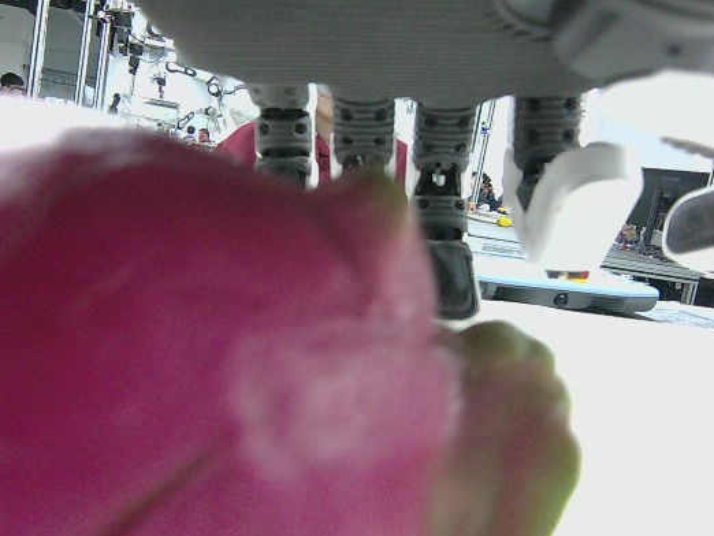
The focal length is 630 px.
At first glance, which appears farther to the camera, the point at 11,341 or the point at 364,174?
the point at 364,174

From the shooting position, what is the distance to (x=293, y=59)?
100 millimetres

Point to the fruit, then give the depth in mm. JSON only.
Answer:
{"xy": [170, 372], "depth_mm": 92}

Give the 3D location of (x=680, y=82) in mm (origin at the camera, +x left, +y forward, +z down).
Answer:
(-40, 76, -23)

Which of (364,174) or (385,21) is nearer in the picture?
(385,21)

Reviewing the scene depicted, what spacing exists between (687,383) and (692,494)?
197 millimetres

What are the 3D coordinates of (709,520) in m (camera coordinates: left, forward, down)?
(-0.131, 0.237, 0.094)

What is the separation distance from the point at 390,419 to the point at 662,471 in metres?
0.212

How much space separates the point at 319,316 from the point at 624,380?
363mm

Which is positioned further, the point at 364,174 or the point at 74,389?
the point at 364,174

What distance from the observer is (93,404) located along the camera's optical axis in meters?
0.088

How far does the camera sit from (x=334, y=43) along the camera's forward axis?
0.093 metres

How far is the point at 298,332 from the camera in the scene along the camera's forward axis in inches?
3.96

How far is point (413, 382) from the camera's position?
0.398 ft

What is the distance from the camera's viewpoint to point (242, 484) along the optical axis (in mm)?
102

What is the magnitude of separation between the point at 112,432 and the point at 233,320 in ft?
0.074

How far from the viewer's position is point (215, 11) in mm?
88

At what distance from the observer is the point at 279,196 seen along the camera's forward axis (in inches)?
4.32
